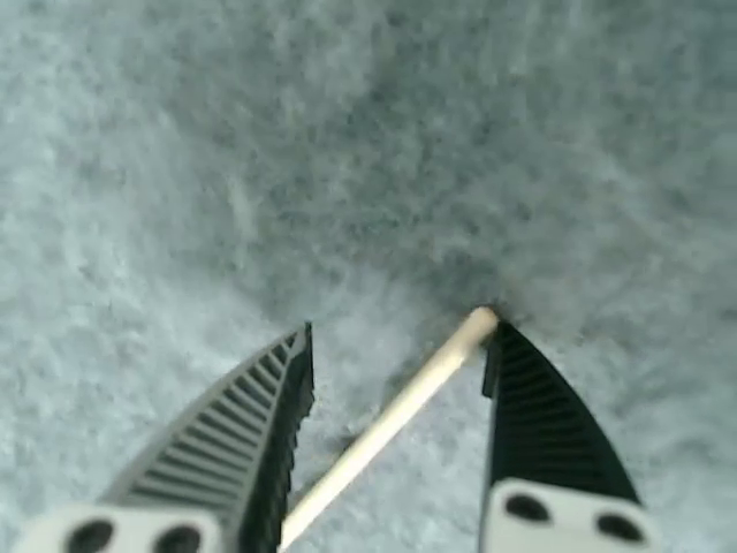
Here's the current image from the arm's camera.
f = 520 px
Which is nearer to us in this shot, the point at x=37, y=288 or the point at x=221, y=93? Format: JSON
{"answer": "point at x=221, y=93"}

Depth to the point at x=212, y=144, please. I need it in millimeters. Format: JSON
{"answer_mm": 125}

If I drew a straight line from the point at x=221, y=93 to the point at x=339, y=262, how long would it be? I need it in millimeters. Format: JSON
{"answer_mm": 48}

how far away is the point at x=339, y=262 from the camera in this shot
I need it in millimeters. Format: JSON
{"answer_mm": 132}

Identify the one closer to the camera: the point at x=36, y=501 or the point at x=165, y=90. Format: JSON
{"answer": "point at x=165, y=90"}

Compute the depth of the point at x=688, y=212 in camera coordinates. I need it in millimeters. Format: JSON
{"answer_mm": 118}

